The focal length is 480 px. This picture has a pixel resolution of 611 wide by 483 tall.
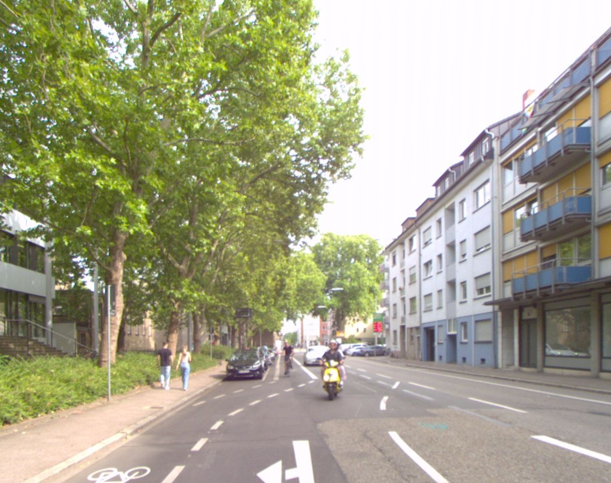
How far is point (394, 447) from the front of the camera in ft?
23.5

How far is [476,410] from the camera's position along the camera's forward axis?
11.1 m

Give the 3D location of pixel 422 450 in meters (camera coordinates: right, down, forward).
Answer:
(1.80, 3.19, 6.94)

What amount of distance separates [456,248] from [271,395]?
84.5ft

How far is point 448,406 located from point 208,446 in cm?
705

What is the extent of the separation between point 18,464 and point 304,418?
5872 millimetres

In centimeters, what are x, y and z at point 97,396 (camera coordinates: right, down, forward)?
(-555, 405, 1174)

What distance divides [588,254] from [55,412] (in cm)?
2082

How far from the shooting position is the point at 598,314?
19.3 meters

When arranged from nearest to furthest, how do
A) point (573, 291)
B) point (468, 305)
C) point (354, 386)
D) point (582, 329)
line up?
point (354, 386)
point (573, 291)
point (582, 329)
point (468, 305)

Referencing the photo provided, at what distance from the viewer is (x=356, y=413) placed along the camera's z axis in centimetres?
1082

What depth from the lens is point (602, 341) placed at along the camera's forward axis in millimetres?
19029

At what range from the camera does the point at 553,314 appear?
23186 mm

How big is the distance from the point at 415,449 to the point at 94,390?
8773mm

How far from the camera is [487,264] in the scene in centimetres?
2986

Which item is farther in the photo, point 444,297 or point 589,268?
point 444,297

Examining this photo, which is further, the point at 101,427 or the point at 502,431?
the point at 101,427

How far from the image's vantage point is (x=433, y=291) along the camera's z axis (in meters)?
39.8

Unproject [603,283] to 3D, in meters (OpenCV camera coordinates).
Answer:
(10.58, 1.64, 17.78)

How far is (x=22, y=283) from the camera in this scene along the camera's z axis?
104ft

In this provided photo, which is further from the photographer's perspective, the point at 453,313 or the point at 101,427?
the point at 453,313

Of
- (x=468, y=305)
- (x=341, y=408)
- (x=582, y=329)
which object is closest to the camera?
(x=341, y=408)

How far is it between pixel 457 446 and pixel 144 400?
9851 millimetres
